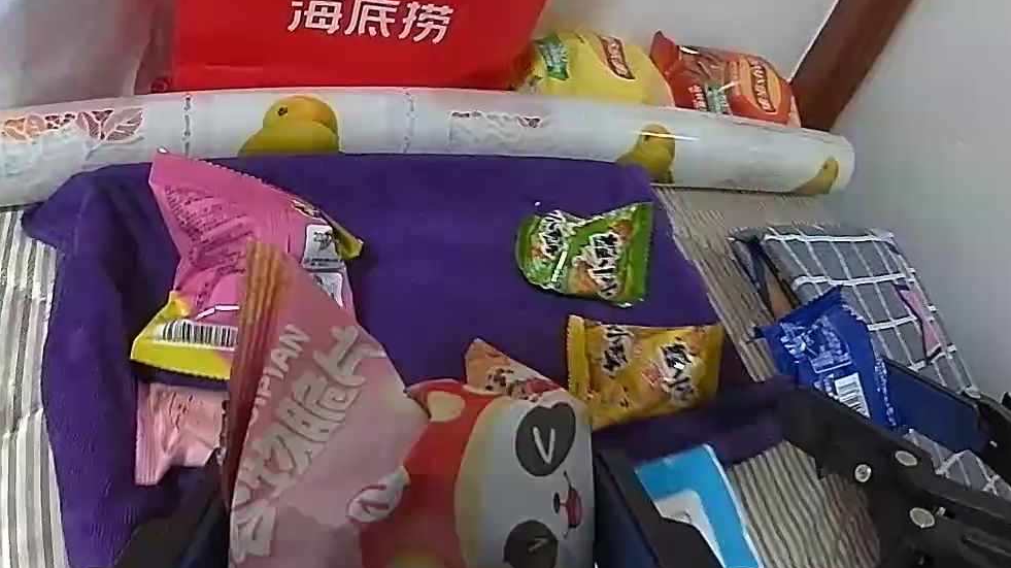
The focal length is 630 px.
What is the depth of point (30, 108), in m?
0.274
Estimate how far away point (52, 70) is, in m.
0.279
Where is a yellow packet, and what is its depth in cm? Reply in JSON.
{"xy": [645, 368], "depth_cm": 29.9}
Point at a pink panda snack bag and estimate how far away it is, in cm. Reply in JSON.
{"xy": [388, 471], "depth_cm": 9.4}
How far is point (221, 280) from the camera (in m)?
0.254
